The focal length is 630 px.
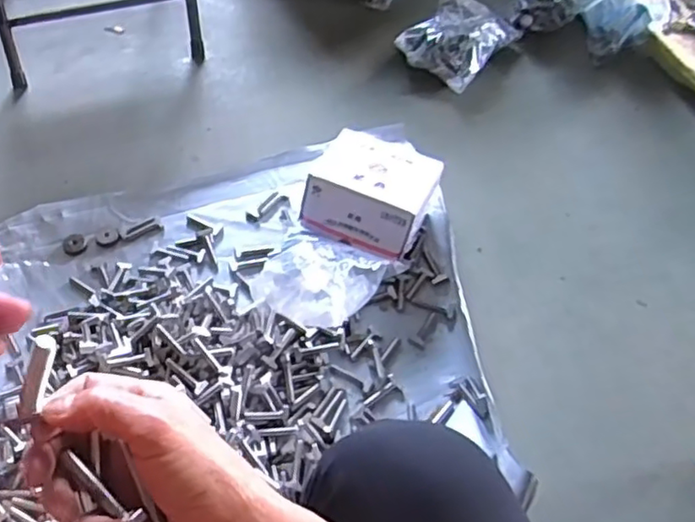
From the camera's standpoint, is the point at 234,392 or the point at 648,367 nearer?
the point at 234,392

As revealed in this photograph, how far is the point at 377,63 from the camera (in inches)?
44.61

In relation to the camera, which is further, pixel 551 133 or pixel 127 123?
pixel 551 133

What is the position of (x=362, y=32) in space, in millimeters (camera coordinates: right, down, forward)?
(19, -423, 1197)

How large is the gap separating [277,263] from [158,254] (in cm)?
20.2

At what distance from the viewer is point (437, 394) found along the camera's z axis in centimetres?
78.4

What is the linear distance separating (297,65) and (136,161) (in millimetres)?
358

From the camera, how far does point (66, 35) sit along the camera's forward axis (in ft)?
3.558

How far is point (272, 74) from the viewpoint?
1.081 metres

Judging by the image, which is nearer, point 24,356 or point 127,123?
point 24,356

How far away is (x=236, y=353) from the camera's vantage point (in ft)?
2.395

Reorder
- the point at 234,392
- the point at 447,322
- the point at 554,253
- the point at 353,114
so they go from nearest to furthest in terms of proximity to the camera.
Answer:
the point at 234,392
the point at 447,322
the point at 554,253
the point at 353,114

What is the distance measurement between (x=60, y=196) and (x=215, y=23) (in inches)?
18.36

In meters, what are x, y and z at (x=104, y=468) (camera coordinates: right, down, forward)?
(-0.121, 0.103, 0.296)

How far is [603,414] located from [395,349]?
0.254 meters

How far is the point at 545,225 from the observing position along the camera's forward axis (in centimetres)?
94.2

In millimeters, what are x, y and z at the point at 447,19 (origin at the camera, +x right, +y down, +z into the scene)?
(155, -400, 1099)

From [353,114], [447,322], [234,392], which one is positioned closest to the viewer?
[234,392]

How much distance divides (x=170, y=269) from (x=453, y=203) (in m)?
0.421

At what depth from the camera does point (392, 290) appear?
847 mm

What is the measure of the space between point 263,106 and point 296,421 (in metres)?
0.546

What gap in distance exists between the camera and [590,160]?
101.9cm

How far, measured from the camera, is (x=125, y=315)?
2.418 ft
